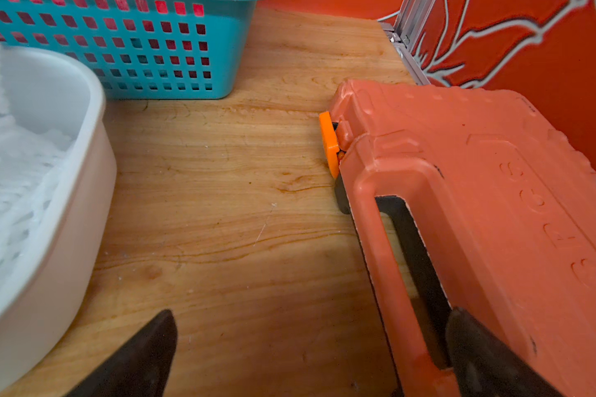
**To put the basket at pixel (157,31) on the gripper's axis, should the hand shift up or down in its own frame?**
You'd move up.

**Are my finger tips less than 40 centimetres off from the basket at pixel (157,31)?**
Yes

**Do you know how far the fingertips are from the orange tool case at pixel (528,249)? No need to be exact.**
Distance is 13 centimetres.

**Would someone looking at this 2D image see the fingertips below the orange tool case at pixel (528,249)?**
Yes.

